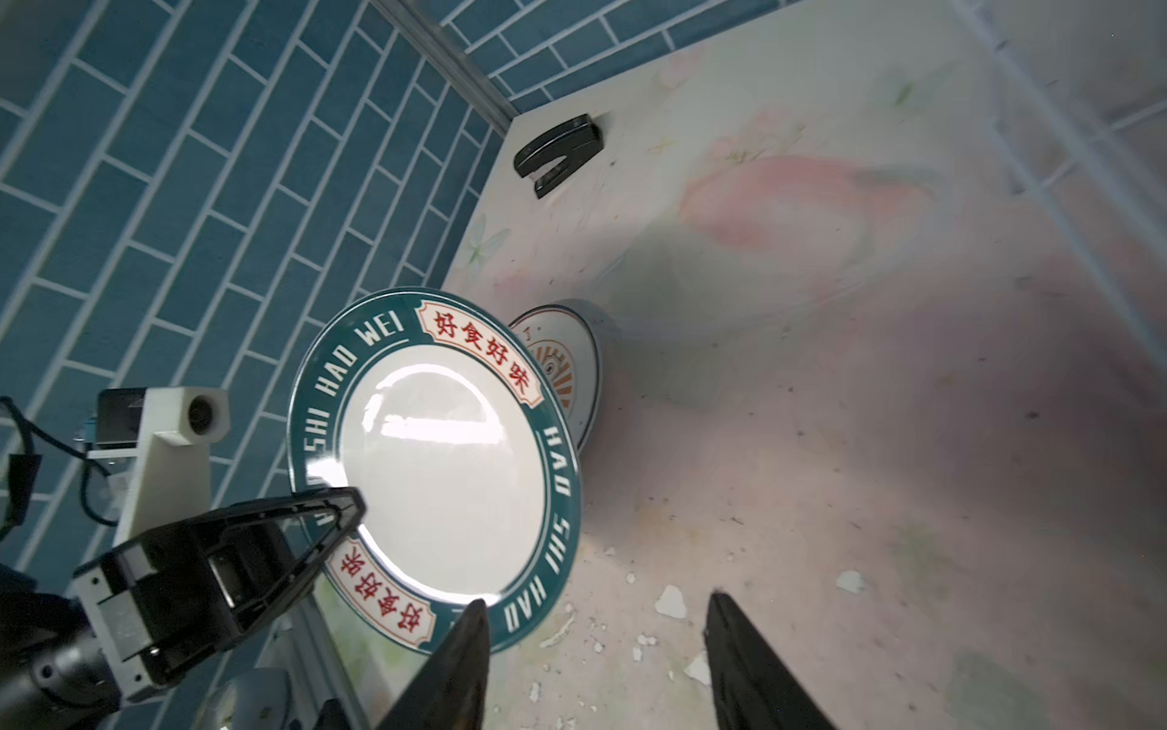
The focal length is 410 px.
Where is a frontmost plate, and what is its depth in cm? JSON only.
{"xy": [423, 417], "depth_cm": 21.5}
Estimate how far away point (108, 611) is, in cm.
17.3
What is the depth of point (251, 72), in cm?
47.4
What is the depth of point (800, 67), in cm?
32.7
